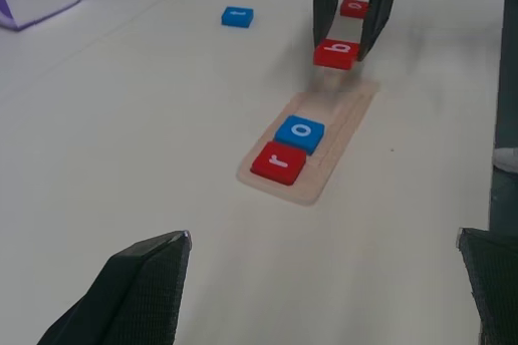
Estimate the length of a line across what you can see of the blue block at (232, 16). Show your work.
Actual size ≈ 3.6 cm
Endpoints: (222, 15), (253, 18)
Apparent size = √((253 - 222)² + (18 - 15)²) = 31 px
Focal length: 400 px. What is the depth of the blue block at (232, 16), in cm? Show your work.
Distance = focal length × actual size / apparent size = 400 × 3.6 / 31 = 46.5 cm
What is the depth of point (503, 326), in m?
0.083
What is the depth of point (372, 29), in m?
0.316
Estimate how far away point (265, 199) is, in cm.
27.5
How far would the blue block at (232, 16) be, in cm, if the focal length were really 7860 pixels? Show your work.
Distance = focal length × actual size / apparent size = 7860 × 3.6 / 31 = 912.8 cm
